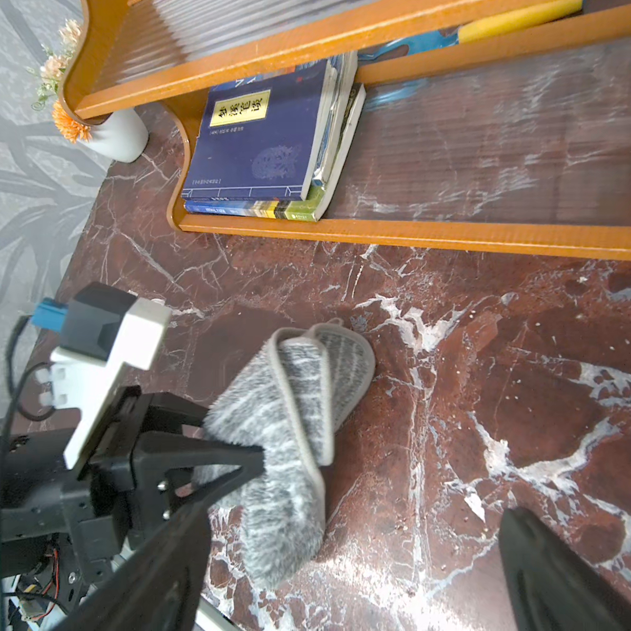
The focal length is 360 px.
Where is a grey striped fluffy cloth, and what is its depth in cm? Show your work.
Pixel: (298, 388)
Edge pixels: (203, 424), (330, 463)
Size in the image = √((330 - 203)² + (463 - 424)²) = 133 px
Real size ≈ 9.1 cm
Depth = focal length × real size / size in the image = 360 × 9.1 / 133 = 24.6 cm
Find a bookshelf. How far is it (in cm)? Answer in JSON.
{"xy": [533, 151], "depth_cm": 28.8}
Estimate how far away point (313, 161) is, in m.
0.34
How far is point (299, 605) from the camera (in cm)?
27.3
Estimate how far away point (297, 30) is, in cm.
21.0
